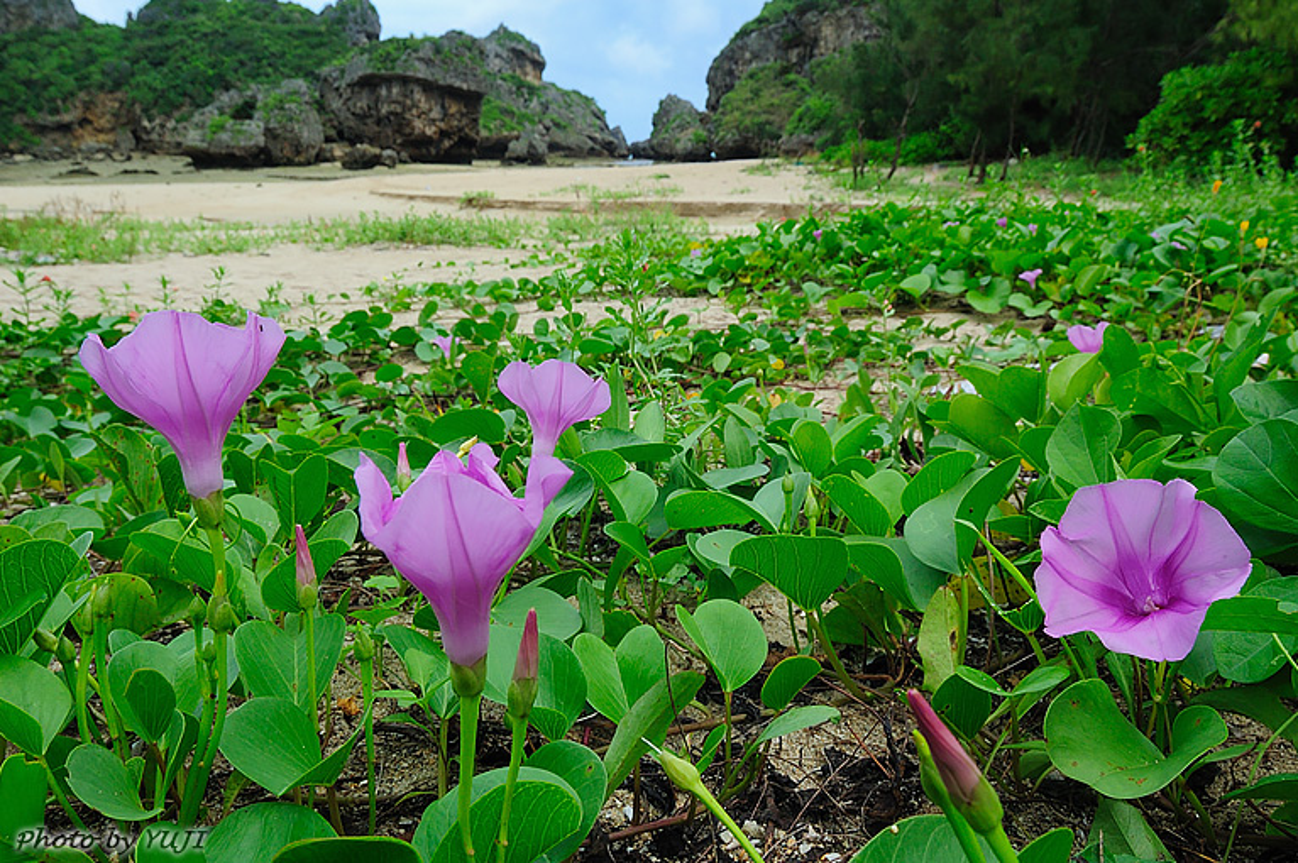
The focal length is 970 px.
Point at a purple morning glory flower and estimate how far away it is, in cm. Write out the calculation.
Pixel: (457, 535)
Endpoints: (447, 657), (469, 450)
Apparent size = √((469 - 447)² + (657 - 450)²) = 208 px
Real size ≈ 4.8 cm
Distance = focal length · real size / apparent size = 970 · 4.8 / 208 = 22.4 cm
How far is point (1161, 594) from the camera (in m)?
0.276
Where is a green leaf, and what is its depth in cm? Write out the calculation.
Pixel: (1121, 745)
Endpoints: (1046, 733), (1222, 742)
Apparent size = √((1222 - 1046)² + (742 - 733)²) = 176 px
Real size ≈ 5.2 cm
Distance = focal length · real size / apparent size = 970 · 5.2 / 176 = 28.7 cm
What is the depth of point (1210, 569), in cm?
26.2
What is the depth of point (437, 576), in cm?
22.5
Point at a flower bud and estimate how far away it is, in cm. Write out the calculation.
Pixel: (957, 770)
Endpoints: (909, 692), (994, 830)
Apparent size = √((994 - 909)² + (830 - 692)²) = 162 px
Real size ≈ 3.2 cm
Distance = focal length · real size / apparent size = 970 · 3.2 / 162 = 19.2 cm
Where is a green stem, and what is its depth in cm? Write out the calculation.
Pixel: (312, 684)
Endpoints: (308, 608), (313, 806)
Apparent size = √((313 - 308)² + (806 - 608)²) = 198 px
Real size ≈ 6.0 cm
Distance = focal length · real size / apparent size = 970 · 6.0 / 198 = 29.4 cm
